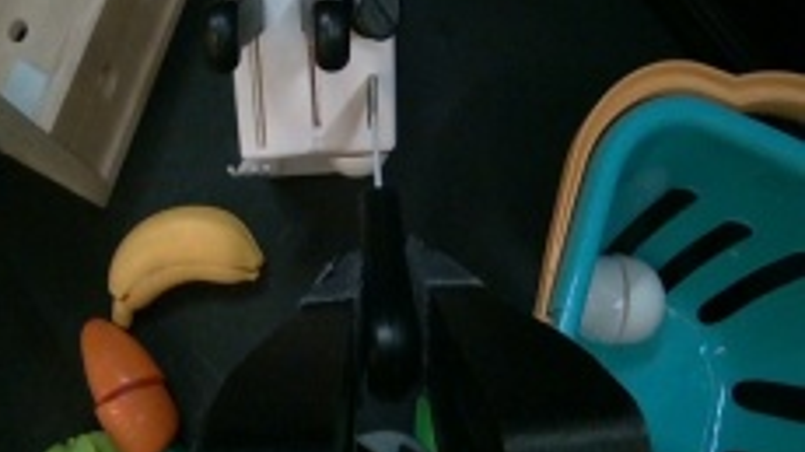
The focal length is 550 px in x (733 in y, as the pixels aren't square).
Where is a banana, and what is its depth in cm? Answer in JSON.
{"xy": [180, 254], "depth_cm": 29.9}
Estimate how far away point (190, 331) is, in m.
0.318
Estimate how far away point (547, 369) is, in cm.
8.3
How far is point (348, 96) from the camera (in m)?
0.224
